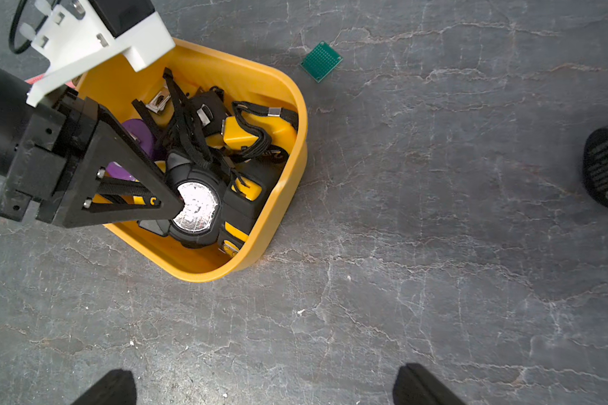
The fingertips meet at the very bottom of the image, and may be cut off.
### how much further forward from the fingertips to the small green square at x=321, y=60
(in mm)
approximately 256 mm

### Left or right: where is the small green square at x=321, y=60 relative to the jaws?
right

### Up or down in my own frame, to aim at the small green square at x=321, y=60?
up

